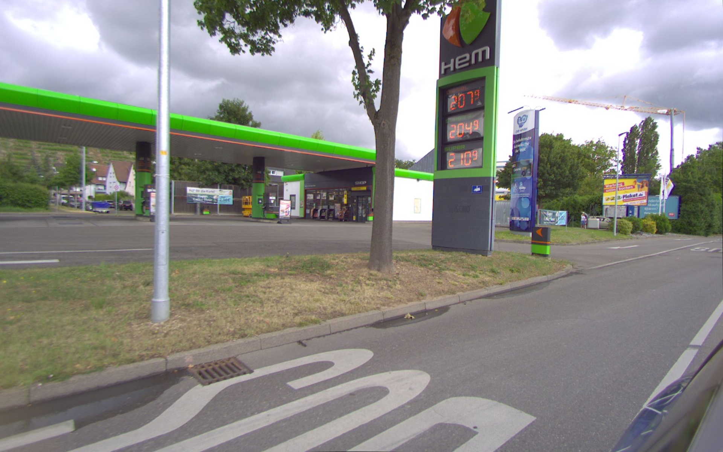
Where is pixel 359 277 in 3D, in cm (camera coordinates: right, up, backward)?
(6, -102, -712)

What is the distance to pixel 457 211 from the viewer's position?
11.6 meters

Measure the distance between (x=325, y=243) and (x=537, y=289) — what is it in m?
7.10

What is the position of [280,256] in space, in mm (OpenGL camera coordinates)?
(-1821, -807, -8954)

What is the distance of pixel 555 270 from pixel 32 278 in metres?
11.2

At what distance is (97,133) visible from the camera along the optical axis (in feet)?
65.9

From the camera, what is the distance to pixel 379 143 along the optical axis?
24.9 ft

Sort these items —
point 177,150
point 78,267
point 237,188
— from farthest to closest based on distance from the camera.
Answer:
point 237,188 > point 177,150 > point 78,267

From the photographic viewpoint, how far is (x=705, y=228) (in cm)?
4300

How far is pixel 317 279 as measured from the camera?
700 cm

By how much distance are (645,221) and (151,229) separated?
4474 cm

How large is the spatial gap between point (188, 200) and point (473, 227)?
118ft

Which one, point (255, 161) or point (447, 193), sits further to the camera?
point (255, 161)

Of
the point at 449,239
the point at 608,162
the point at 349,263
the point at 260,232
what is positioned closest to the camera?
the point at 349,263

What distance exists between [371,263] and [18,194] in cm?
5070

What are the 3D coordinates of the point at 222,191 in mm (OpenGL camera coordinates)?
(-15155, 3223, -42234)

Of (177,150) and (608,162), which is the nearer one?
(177,150)

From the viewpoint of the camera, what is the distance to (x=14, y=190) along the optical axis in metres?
41.4

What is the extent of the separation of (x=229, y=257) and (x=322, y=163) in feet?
75.3

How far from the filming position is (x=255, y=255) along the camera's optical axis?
8777mm

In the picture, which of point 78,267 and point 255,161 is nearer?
point 78,267

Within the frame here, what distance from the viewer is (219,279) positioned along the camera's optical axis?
20.5ft

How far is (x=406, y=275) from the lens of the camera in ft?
24.4
